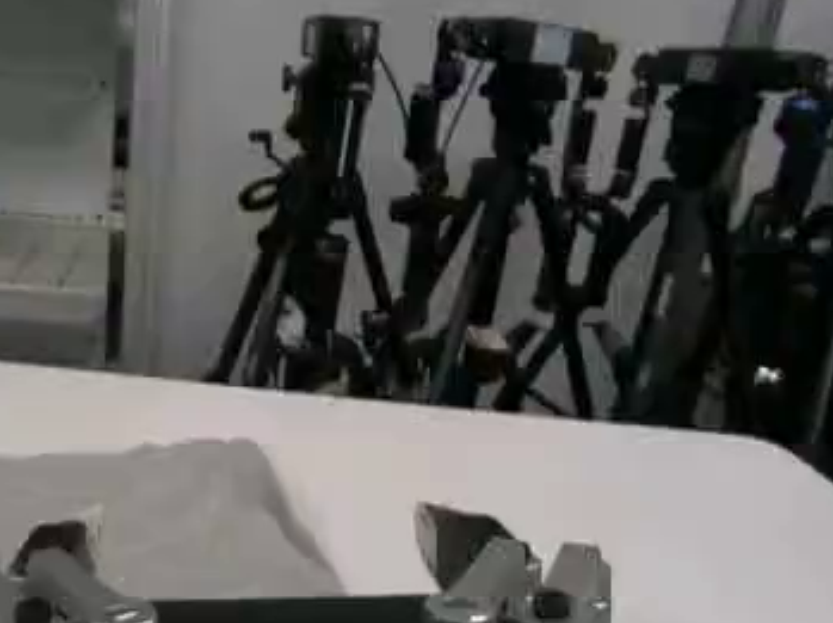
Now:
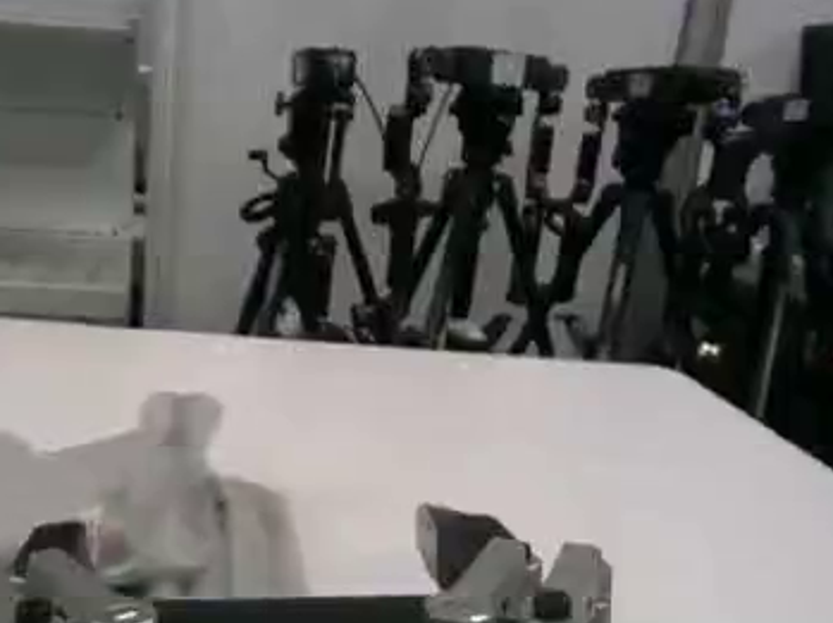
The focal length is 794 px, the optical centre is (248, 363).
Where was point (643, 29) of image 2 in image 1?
[693, 1]
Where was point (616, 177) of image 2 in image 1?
[666, 172]
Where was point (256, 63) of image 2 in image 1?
[263, 27]
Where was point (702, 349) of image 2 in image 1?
[759, 375]
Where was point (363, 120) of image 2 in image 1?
[384, 101]
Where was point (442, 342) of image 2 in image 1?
[461, 355]
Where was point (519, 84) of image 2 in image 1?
[562, 63]
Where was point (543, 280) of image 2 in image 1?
[573, 282]
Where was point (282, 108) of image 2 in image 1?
[290, 84]
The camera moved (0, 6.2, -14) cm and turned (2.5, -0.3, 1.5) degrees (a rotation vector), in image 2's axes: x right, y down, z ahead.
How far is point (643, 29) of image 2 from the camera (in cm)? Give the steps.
In image 1: (693, 1)
Lens distortion: small
Corrected for the turn = (693, 1) rotated by (-2.5, 0.3, -1.5) degrees = (681, 30)
Shift in x = 681 - 643 = 38 px
Pixels from centre = 681 - 248 = 433 px
Depth = (focal length · move right - pixels from centre · move ahead) / shift = (794 · 0 - 433 · (-14)) / 38 = (0 - (-6062)) / 38 = 6062 / 38 = 159.5 cm
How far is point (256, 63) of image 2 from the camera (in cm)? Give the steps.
In image 1: (263, 27)
Lens distortion: small
Corrected for the turn = (263, 27) rotated by (-2.5, 0.3, -1.5) degrees = (259, 67)
Shift in y = 67 - 63 = 4 px, too small to triangulate
Depth by eye ≈ 149.2 cm
